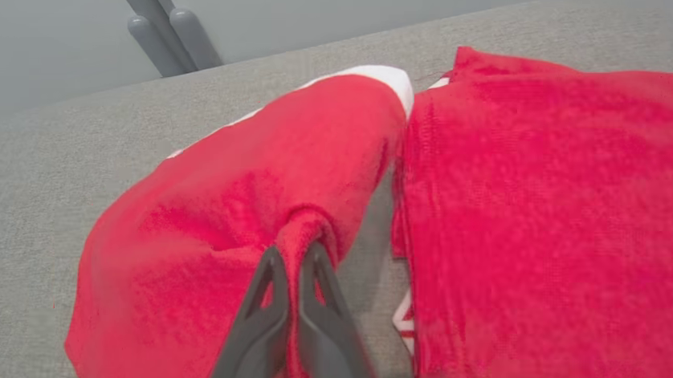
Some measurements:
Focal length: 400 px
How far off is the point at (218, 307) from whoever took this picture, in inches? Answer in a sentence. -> The point at (218, 307) sits 4.6 inches from the camera.
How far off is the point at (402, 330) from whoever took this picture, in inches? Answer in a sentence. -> The point at (402, 330) sits 7.2 inches from the camera.
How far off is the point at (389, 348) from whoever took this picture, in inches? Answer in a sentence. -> The point at (389, 348) sits 7.2 inches from the camera.
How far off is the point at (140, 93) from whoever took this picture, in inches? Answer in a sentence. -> The point at (140, 93) sits 13.0 inches from the camera.
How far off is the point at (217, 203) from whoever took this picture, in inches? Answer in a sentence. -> The point at (217, 203) sits 4.9 inches from the camera.
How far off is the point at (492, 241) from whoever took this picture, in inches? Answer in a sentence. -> The point at (492, 241) sits 7.1 inches from the camera.
